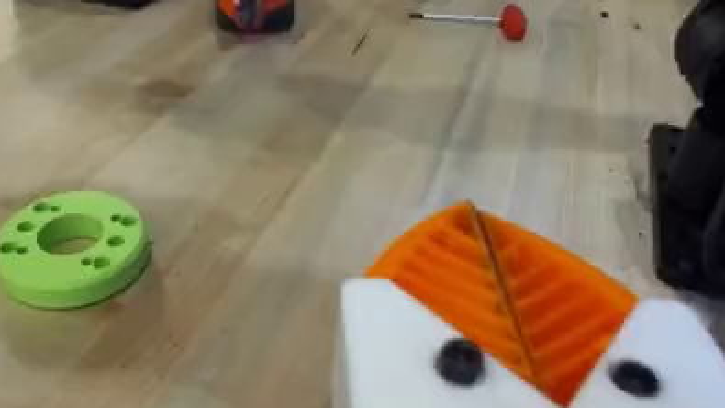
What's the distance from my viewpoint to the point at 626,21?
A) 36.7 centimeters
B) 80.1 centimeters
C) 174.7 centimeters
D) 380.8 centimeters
B) 80.1 centimeters
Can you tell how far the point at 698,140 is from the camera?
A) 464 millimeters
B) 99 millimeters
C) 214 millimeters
A) 464 millimeters
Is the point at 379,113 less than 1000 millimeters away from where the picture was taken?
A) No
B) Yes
B) Yes
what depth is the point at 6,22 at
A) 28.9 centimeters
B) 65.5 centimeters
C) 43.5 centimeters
B) 65.5 centimeters
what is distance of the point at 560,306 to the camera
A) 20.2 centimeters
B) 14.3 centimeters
B) 14.3 centimeters
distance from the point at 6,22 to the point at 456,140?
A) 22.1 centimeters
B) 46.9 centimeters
B) 46.9 centimeters
